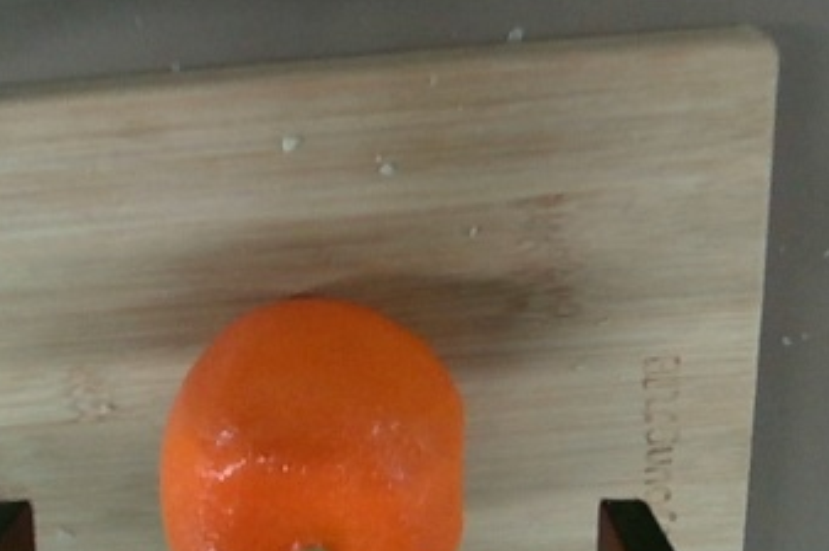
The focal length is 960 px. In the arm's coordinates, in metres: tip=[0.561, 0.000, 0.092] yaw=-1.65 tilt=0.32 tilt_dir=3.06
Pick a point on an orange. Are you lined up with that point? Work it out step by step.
Orange: at (316, 456)
Spot straight below the gripper: (330, 367)
Gap right in the image: about -0.003 m
Gap up in the image: about -0.011 m
Image right, in the arm's axes = (cos(yaw), sin(yaw)) = (cos(-1.65), sin(-1.65)) = (-0.079, -0.997)
Image up, in the arm's axes = (-sin(yaw), cos(yaw)) = (0.997, -0.079)
Move = gap right * image right + gap up * image up = -0.003 * (-0.079, -0.997) + (-0.011) * (0.997, -0.079) = (-0.011, 0.004) m
New position = tip + move = (0.561, 0.000) + (-0.011, 0.004) = (0.550, 0.004) m
Length of the move = sqrt((-0.011)^2 + 0.004^2) = 0.012 m
Lined up (within 0.02 m)? 0.012 < 0.02, so yes
